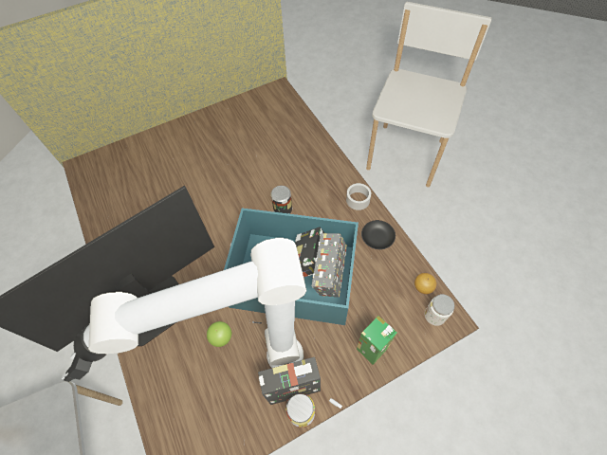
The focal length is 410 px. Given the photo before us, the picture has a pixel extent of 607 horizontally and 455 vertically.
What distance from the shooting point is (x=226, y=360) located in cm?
129.9

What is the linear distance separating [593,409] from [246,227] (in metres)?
1.763

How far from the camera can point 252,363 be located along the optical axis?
129.1cm

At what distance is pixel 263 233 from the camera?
1.508m

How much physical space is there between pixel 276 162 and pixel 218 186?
26.0cm

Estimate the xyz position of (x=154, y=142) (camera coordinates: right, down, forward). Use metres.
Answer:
(-0.659, -0.374, 1.787)

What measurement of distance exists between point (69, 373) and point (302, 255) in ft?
2.349

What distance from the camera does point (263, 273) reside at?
71.1 centimetres

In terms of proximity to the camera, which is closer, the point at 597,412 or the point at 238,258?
the point at 238,258

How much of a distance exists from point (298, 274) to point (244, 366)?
2.280ft

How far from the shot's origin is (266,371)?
3.521ft

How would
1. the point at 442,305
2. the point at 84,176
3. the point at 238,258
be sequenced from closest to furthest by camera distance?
the point at 442,305, the point at 238,258, the point at 84,176

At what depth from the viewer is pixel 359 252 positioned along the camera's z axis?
1477 millimetres

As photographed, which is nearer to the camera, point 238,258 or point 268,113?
point 238,258

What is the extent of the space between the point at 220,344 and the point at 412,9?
72.01 inches

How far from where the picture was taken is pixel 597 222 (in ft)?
7.594

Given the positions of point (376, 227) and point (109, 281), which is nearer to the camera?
point (109, 281)

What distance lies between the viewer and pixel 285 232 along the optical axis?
1.473 meters

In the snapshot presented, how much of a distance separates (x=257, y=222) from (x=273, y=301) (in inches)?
28.47

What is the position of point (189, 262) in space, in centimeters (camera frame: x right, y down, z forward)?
(-37.0, 11.2, 131.3)

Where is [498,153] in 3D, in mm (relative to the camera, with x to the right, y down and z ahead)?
(1249, -477, 2595)

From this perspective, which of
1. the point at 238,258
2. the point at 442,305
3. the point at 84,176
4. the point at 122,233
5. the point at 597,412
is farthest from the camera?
the point at 597,412

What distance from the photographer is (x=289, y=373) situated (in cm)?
106.7
